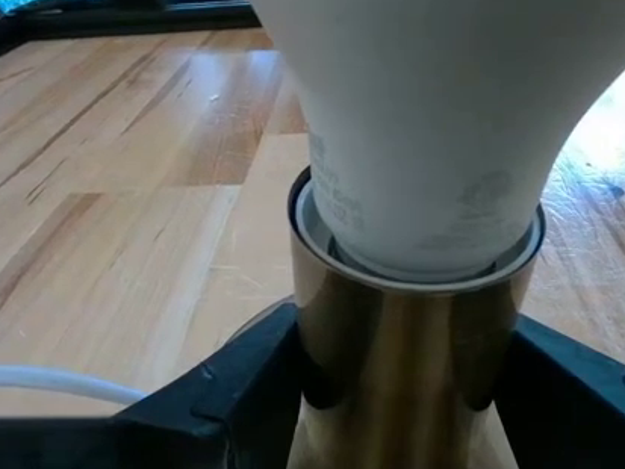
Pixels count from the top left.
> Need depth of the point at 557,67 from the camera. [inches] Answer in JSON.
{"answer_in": 1.7}
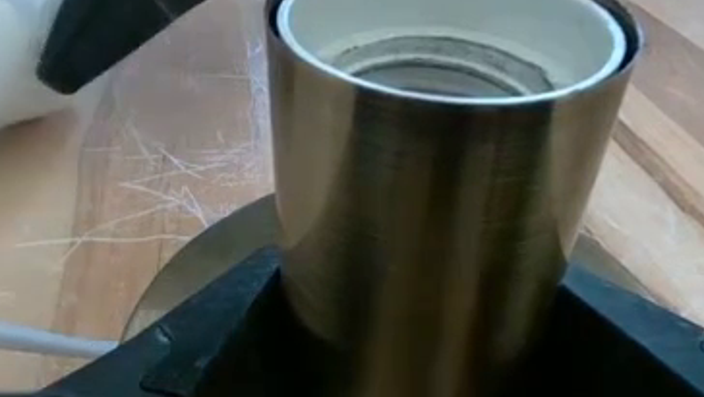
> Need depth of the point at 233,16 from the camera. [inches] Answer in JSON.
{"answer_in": 10.1}
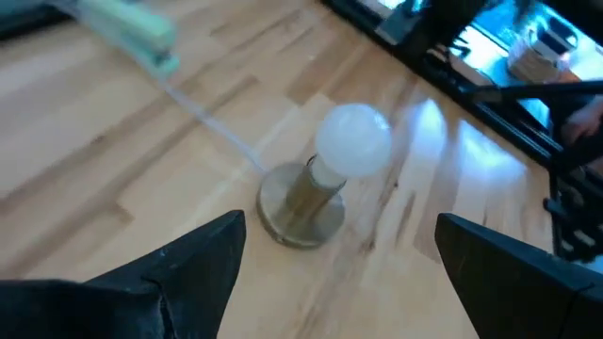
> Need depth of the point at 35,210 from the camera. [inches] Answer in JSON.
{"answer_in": 9.7}
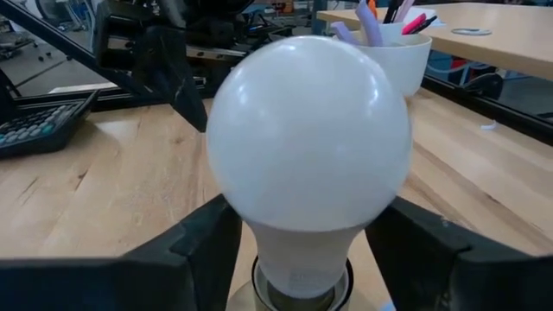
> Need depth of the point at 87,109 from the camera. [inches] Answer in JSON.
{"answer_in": 16.7}
